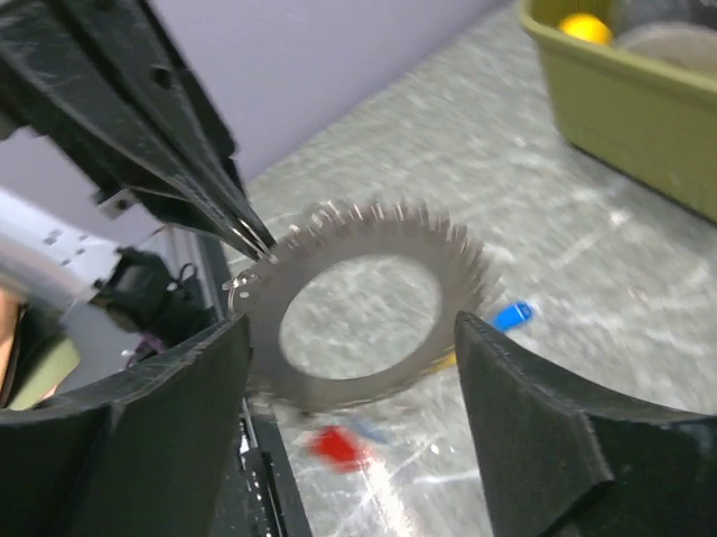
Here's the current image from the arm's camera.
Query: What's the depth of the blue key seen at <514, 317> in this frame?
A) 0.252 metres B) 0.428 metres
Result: B) 0.428 metres
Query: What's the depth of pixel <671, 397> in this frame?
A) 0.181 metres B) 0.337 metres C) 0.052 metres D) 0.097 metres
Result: B) 0.337 metres
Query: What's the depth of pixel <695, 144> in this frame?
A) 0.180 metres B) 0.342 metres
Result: B) 0.342 metres
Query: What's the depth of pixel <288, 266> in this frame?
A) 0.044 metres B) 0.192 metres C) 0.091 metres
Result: B) 0.192 metres
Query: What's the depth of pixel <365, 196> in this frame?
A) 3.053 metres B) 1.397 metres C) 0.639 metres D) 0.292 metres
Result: C) 0.639 metres
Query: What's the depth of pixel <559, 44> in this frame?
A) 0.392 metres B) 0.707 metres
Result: A) 0.392 metres
